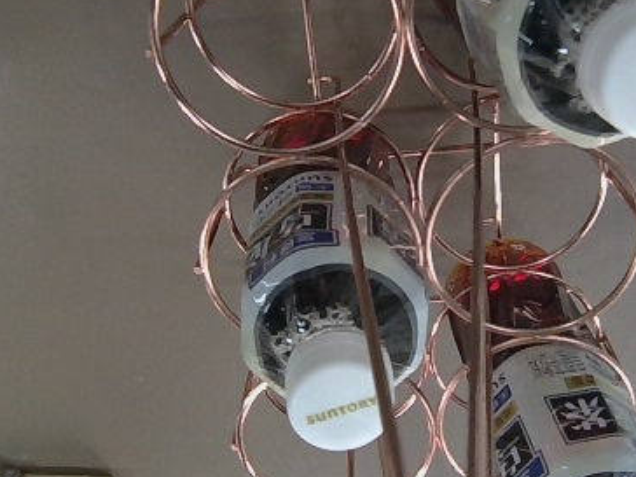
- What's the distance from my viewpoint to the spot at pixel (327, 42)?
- Maybe 413 millimetres.
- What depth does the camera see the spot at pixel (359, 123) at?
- Depth: 356 millimetres.
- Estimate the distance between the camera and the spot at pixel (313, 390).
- The spot at pixel (313, 390) sits about 248 millimetres away.
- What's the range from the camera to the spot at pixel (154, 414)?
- The spot at pixel (154, 414) sits about 536 millimetres away.
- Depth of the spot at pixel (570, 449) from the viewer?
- About 294 millimetres from the camera.
